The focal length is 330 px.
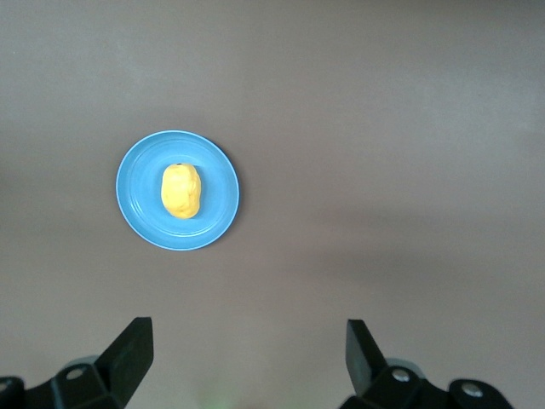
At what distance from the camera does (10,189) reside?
1.794ft

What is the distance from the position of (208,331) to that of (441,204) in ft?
1.578

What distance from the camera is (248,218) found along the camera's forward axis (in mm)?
569

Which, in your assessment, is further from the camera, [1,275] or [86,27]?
[1,275]

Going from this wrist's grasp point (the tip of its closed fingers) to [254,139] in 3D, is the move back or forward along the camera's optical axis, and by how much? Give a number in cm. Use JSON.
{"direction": "forward", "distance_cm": 37.6}

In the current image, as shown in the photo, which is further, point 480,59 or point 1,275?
point 1,275

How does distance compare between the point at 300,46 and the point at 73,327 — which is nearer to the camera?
the point at 300,46

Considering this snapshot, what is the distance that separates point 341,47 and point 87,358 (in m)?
0.715

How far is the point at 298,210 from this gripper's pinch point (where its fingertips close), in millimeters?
411

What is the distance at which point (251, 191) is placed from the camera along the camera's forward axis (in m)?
0.559

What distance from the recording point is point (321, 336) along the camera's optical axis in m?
0.624

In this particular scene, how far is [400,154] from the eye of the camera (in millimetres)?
552

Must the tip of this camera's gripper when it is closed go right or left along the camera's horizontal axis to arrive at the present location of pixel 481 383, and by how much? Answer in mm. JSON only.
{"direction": "right", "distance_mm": 73}

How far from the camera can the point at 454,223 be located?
0.581m

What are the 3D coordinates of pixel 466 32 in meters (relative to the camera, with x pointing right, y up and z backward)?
(0.301, 0.272, -0.512)

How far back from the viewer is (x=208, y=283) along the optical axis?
1.948 ft

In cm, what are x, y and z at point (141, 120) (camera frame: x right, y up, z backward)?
(-21.4, 13.7, -52.9)

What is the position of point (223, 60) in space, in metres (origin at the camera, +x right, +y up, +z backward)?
(-0.080, 0.227, -0.512)

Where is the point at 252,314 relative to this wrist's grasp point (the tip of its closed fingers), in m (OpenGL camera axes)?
(-0.030, -0.142, -0.446)

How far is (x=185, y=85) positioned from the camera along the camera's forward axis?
518 millimetres

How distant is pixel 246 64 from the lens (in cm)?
51.4

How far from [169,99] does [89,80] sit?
4.99 inches

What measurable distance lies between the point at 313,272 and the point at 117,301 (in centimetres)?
36.2

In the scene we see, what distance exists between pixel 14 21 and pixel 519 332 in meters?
1.013

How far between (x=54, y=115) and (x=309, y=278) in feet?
1.652
